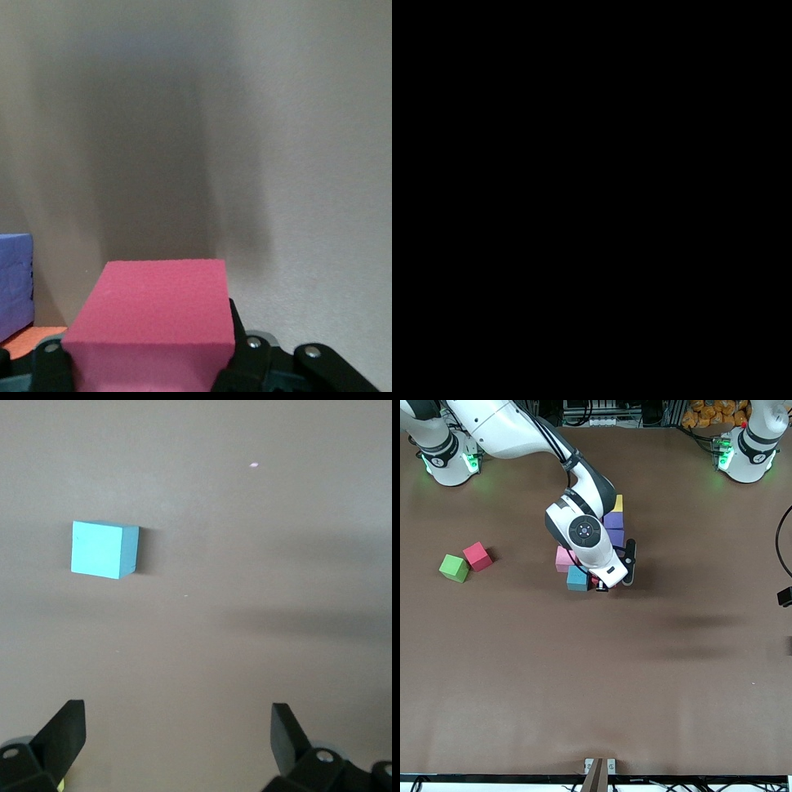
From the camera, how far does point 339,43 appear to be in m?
0.187

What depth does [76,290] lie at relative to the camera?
0.658ft

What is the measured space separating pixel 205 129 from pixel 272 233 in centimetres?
7.5

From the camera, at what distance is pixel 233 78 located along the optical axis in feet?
0.633

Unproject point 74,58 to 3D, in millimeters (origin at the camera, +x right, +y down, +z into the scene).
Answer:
(-80, -90, 204)

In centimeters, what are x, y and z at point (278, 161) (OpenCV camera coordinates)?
(4.8, -2.0, 18.9)

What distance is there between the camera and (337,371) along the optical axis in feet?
0.316

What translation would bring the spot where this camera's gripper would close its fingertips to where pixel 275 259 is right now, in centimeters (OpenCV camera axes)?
(6.4, -2.3, 2.5)

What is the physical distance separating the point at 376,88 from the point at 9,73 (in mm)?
232

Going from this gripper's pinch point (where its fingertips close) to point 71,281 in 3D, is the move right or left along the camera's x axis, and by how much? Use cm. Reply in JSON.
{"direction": "left", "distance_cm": 6.4}

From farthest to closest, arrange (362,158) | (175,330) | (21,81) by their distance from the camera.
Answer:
(21,81) → (362,158) → (175,330)

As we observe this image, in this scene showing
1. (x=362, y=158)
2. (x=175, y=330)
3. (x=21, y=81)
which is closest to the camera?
(x=175, y=330)

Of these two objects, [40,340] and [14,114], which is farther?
[14,114]

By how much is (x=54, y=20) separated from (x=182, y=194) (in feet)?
0.477

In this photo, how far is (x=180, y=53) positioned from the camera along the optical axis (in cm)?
19.7

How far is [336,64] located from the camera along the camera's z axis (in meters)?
0.187

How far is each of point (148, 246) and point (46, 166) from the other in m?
0.086

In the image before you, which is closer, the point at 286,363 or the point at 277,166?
the point at 286,363

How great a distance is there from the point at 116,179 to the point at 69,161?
0.034 metres

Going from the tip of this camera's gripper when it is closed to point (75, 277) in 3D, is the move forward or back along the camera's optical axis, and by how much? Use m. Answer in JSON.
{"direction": "forward", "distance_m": 0.038}

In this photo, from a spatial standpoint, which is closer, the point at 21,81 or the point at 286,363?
the point at 286,363

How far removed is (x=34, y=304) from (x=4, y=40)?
18.0cm

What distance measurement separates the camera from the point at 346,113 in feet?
0.609

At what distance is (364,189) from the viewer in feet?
0.603

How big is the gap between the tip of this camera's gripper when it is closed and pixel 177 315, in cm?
5.4

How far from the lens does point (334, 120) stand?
0.611 ft

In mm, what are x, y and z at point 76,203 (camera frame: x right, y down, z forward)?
(-77, 5, 202)
